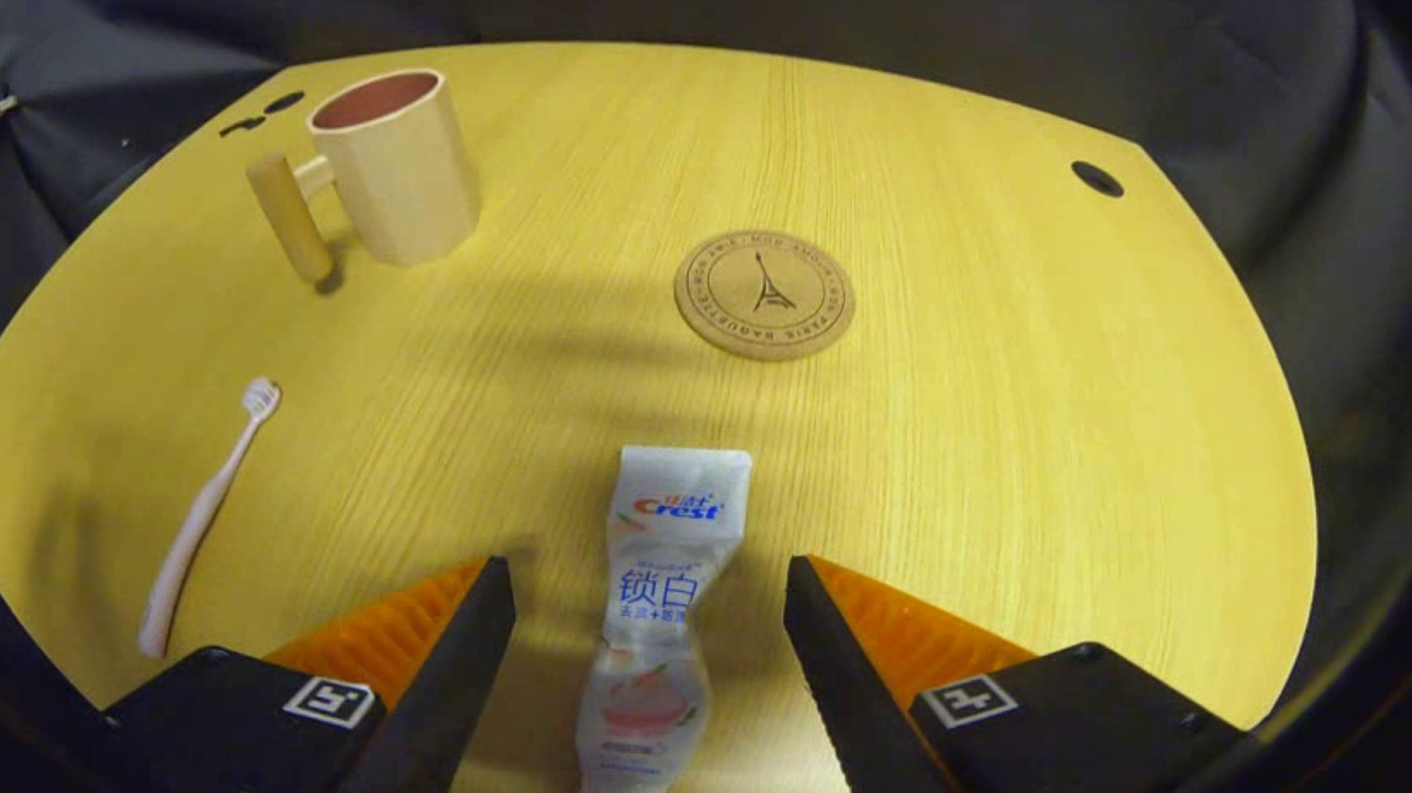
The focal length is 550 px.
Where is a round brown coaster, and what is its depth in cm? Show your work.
Location: (761, 285)
Edges: (675, 295), (851, 295)
Size in pixels = 851 - 675 = 176 px
Real size ≈ 9.0 cm
Distance = focal length * real size / size in pixels = 550 * 9.0 / 176 = 28.1 cm
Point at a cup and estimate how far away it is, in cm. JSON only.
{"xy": [380, 126], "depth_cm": 21.7}
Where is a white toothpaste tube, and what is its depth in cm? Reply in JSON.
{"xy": [639, 706], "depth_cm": 12.3}
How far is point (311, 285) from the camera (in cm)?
28.7
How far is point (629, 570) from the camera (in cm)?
15.4
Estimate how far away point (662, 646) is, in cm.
13.7
